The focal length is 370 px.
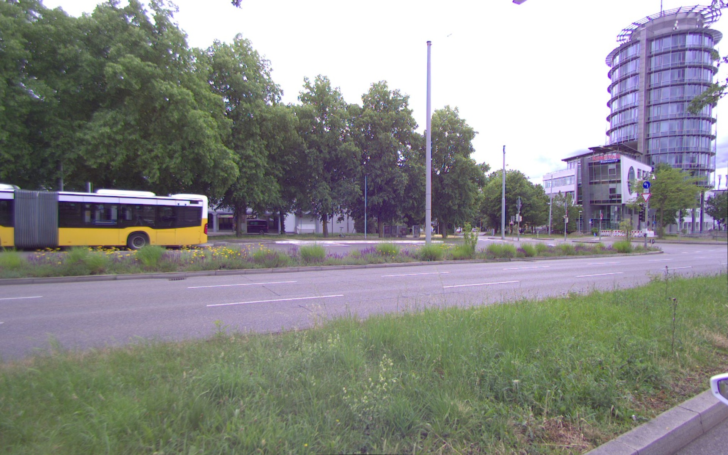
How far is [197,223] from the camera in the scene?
69.3ft

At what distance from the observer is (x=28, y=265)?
448 inches

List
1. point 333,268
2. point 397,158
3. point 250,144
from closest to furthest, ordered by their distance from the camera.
point 333,268 → point 250,144 → point 397,158

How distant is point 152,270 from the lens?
12289mm

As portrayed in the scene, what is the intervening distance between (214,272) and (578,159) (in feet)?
253

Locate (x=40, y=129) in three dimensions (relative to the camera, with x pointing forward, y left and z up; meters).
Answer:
(21.46, 18.79, 5.60)

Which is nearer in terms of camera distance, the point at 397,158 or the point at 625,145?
the point at 397,158

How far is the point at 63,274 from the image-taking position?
11168mm

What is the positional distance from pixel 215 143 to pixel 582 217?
72760 millimetres

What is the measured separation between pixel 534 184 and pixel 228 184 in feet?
202

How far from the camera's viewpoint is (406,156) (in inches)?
1538

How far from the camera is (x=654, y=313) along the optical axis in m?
5.44

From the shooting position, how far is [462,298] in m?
7.92

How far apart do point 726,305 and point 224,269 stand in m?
13.1

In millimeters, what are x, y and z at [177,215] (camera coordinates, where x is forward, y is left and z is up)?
(20784, 10556, 803)

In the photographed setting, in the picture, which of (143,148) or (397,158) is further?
(397,158)

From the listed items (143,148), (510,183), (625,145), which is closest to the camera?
(143,148)

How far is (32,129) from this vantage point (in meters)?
21.9

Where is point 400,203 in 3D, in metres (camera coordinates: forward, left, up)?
(38.23, -3.45, 2.69)

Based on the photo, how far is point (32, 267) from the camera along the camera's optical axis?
11.2 m

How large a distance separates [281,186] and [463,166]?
59.2ft

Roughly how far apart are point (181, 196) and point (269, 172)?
12.0 m

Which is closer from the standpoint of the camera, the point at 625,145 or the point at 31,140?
the point at 31,140
